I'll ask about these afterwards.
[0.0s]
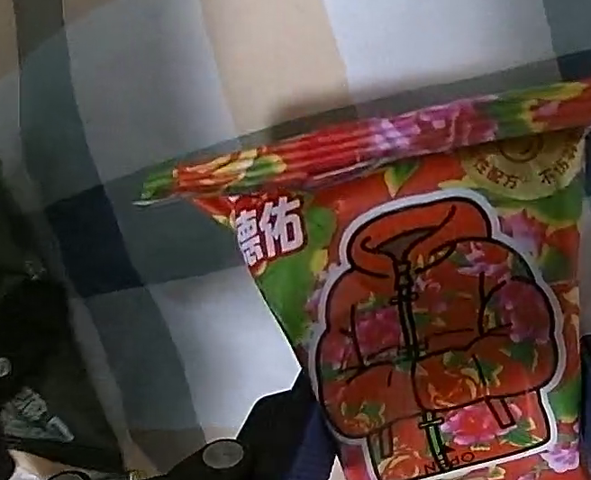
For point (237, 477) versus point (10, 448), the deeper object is point (10, 448).
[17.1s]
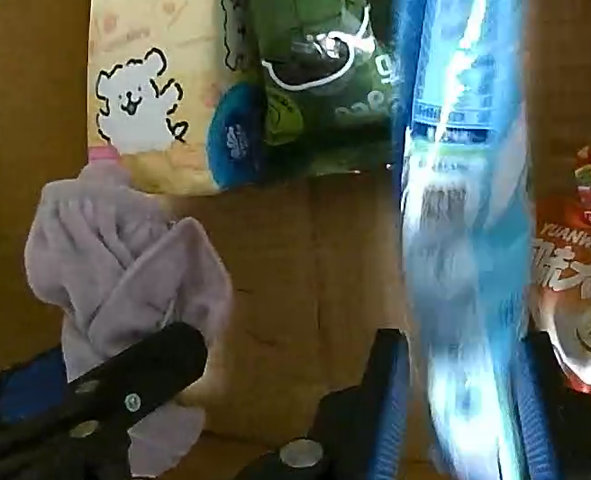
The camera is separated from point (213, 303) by 17.6 centimetres.
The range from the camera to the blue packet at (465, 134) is 10.4 centimetres.
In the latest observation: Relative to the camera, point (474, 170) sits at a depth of 10.4 centimetres.
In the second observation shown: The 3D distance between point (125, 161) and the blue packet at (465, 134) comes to 12.9 centimetres.
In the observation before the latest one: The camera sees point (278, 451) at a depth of 8.5 centimetres.
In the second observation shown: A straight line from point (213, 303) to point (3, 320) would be 11.8 centimetres long.
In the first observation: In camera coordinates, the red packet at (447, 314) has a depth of 9.1 centimetres.
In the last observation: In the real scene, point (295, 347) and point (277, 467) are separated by 14.8 centimetres, point to point.
